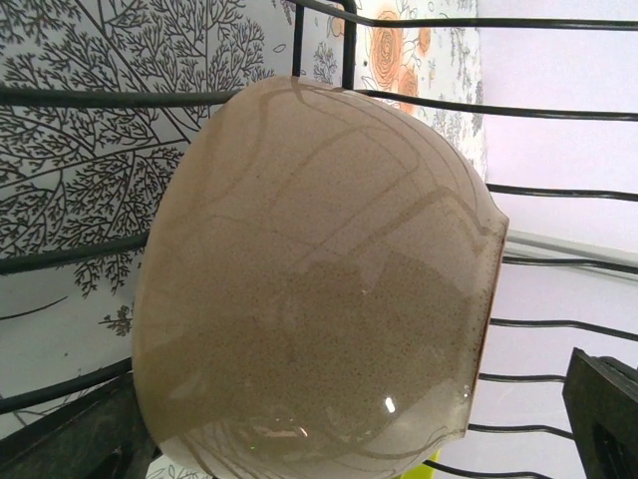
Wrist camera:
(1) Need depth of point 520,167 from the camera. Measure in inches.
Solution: 19.1 in
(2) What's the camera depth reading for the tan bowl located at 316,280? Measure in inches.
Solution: 3.0 in
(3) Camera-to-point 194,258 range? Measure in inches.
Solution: 3.0 in
